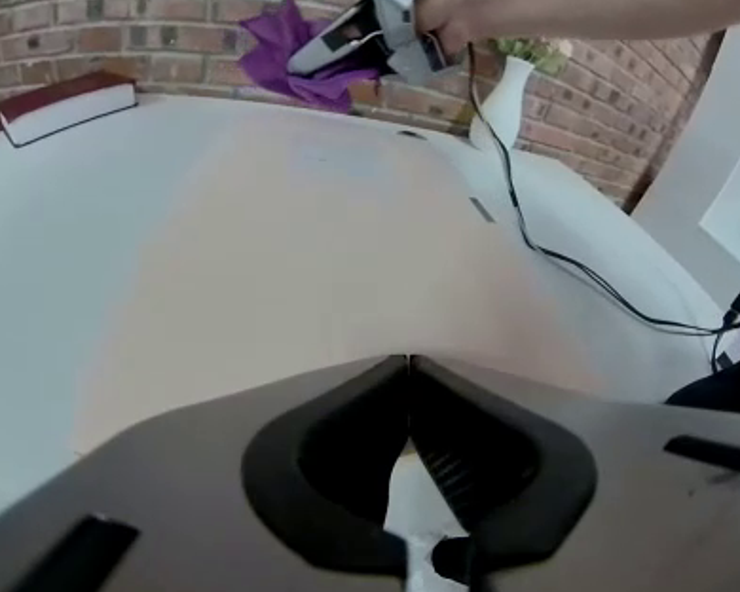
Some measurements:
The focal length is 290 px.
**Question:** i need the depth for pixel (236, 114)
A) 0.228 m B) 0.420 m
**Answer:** B)

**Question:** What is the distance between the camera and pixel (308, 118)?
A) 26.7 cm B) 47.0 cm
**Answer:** B)

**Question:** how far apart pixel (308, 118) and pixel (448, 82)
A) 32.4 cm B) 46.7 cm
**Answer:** A)

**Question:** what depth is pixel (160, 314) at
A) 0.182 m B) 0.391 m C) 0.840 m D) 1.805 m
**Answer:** A)

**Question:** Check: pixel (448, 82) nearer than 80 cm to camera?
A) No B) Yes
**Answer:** B)

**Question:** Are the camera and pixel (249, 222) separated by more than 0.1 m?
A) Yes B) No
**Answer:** A)

